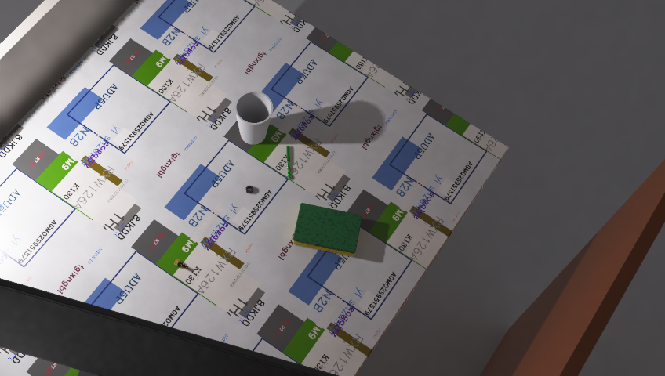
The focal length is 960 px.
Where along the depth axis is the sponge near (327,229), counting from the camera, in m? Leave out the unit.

1.71

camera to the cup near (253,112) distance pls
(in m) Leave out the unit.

1.78

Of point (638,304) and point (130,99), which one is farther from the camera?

point (638,304)

